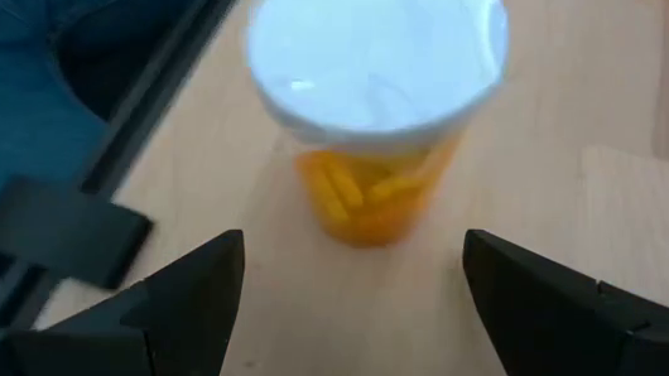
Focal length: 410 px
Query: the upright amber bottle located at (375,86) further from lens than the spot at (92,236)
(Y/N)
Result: N.
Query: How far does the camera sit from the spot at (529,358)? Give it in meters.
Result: 0.082 meters.
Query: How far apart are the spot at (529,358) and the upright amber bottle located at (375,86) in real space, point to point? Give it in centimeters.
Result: That's roughly 6.1 centimeters.
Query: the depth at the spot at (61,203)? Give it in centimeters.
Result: I'd say 12.4 centimeters.
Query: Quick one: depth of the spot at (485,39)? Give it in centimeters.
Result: The spot at (485,39) sits about 7.0 centimeters away.
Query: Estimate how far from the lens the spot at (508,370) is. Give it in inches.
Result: Close to 3.5 inches.
